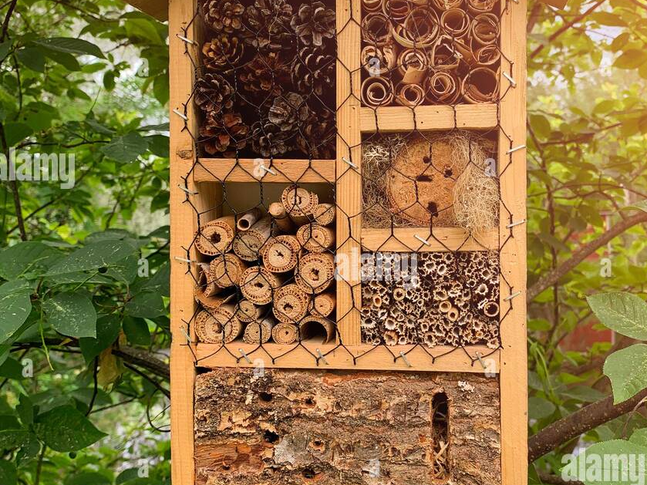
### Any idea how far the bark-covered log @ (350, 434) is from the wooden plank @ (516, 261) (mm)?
178

